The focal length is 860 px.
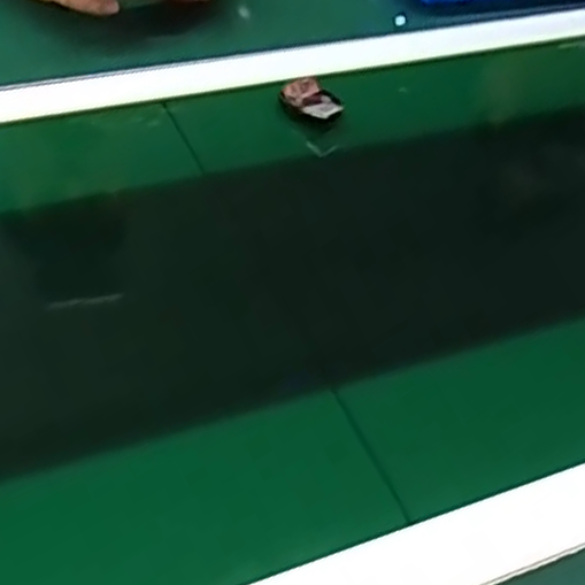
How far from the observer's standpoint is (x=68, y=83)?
0.647 m

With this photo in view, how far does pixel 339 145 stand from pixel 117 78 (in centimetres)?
17.7

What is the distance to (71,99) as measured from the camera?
64.4 centimetres

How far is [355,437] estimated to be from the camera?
18.30 inches

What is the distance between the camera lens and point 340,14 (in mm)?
809

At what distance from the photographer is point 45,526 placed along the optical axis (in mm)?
482

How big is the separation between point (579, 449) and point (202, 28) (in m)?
0.519

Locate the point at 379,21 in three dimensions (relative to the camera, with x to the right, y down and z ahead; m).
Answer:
(0.079, -0.246, 0.795)

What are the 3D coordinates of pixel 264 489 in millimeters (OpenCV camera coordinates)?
(-16, 113, 484)

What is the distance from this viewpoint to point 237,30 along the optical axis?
800mm

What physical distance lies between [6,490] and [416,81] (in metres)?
0.482

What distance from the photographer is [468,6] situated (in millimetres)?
834

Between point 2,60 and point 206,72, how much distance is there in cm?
17.4

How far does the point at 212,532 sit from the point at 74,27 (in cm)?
47.1

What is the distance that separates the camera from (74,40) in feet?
2.418

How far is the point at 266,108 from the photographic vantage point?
679 millimetres

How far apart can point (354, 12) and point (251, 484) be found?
19.67 inches

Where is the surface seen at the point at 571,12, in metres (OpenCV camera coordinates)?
(0.272, -0.272, 0.854)
